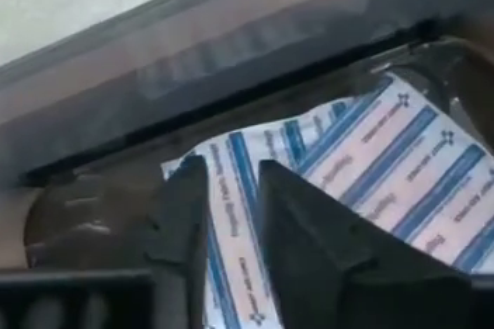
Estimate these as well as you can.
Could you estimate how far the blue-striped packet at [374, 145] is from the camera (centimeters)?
I'd say 14.4 centimetres.
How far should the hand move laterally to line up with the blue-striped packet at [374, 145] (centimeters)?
4.7 centimetres to the right to line up with the blue-striped packet at [374, 145].
